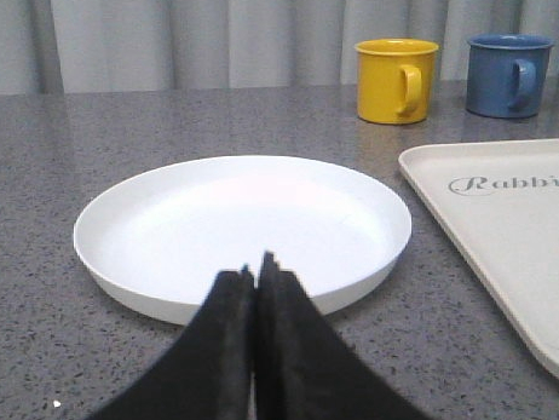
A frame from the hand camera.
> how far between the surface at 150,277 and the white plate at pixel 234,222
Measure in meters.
0.077 metres
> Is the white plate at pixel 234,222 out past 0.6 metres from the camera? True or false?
false
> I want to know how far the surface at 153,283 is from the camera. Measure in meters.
0.299 metres
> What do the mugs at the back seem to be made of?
Glazed ceramic
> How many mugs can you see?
Two
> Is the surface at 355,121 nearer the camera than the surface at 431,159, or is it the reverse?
the surface at 431,159
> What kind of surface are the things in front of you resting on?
A grey speckled countertop
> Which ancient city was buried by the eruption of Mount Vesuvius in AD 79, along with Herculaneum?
Pompeii was buried by that eruption.
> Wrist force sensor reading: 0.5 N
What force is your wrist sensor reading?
My wrist force sensor is reading 0.5 N.
